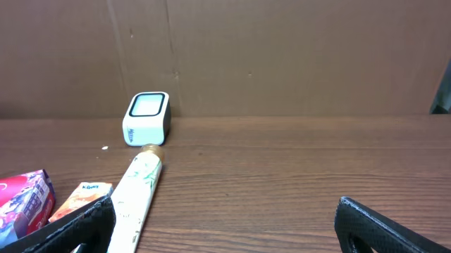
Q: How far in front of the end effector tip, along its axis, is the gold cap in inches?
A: 11.5 in
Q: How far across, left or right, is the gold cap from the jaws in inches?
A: left: 5.2 in
